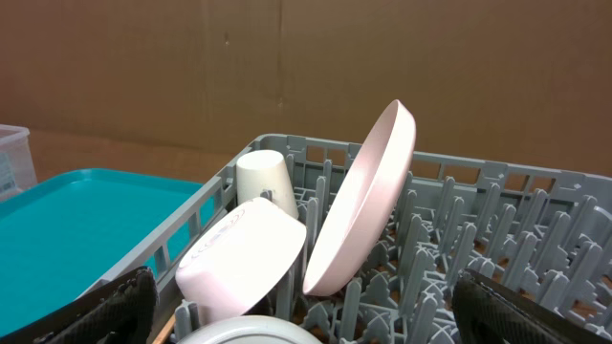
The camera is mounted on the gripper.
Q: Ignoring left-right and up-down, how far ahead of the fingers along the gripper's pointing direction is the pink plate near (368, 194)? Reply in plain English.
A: That'd be 0.092m.
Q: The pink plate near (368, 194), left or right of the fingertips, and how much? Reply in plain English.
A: Something like 0.039m to the right.
